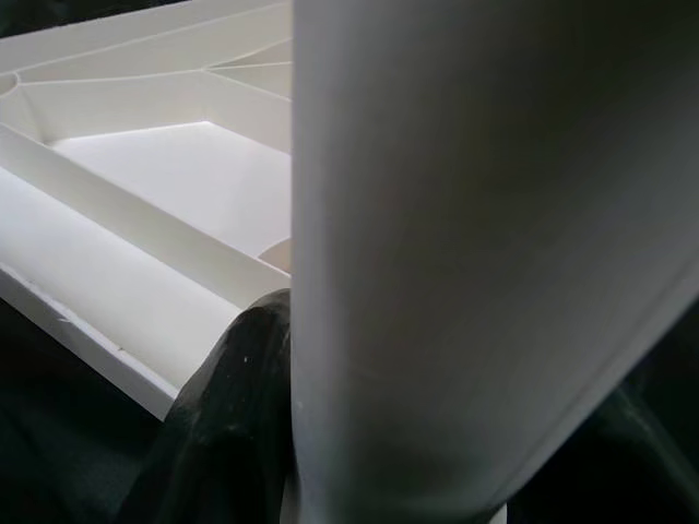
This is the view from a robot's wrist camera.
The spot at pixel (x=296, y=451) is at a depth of 0.06 m.
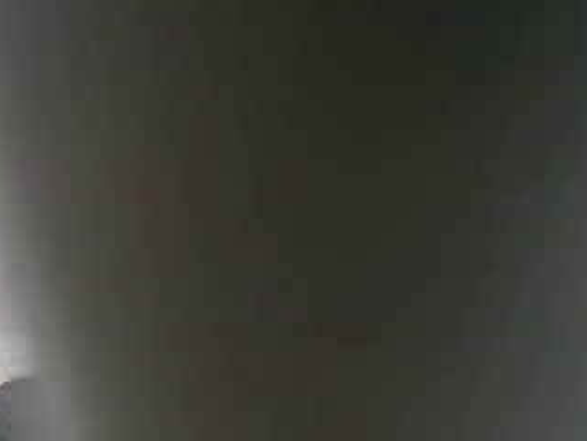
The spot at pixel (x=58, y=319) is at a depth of 0.07 m.
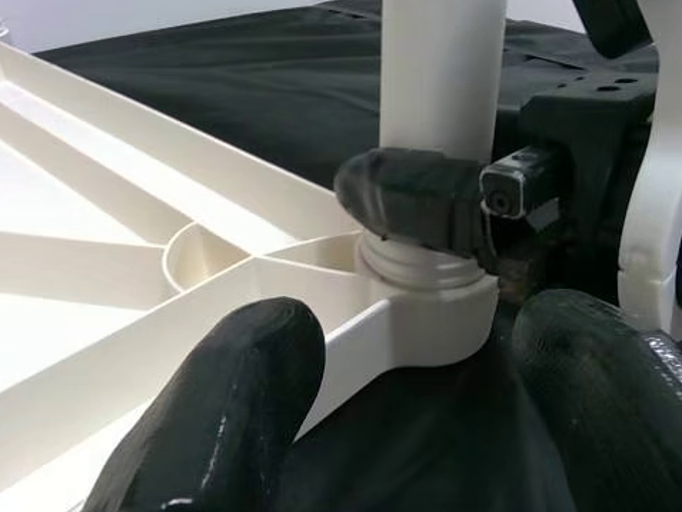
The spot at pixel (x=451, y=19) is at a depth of 0.15 m.
